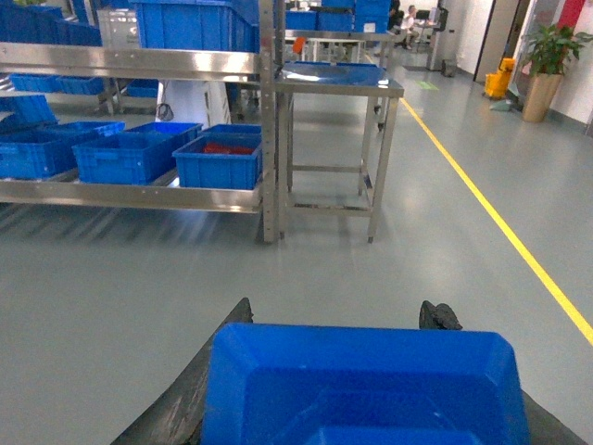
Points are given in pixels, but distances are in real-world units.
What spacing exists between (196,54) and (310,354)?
1470mm

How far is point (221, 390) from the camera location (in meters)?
0.069

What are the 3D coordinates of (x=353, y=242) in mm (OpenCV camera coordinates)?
(262, 56, 2005)

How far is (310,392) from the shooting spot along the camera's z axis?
2.64 inches

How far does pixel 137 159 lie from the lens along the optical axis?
5.343ft

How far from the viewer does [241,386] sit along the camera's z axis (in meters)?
0.066

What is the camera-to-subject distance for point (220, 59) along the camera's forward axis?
4.376 feet

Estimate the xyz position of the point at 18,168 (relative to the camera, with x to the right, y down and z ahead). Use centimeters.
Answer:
(-129.7, -29.1, 169.0)

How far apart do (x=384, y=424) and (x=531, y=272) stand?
2.083 meters

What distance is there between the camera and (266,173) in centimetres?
170.9

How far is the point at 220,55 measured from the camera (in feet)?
4.355

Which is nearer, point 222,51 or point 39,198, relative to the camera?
point 222,51

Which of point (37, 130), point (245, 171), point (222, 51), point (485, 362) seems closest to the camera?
point (485, 362)

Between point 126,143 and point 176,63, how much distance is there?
32.78 inches

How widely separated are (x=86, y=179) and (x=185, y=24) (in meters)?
0.831

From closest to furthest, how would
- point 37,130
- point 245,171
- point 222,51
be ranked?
point 222,51, point 245,171, point 37,130

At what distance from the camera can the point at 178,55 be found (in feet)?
4.358

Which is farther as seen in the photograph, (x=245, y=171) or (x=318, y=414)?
(x=245, y=171)

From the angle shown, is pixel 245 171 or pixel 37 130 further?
pixel 37 130

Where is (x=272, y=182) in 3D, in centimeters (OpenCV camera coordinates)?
(-14.6, -23.2, 173.9)

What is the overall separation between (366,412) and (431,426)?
0.011 metres

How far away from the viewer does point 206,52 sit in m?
1.320
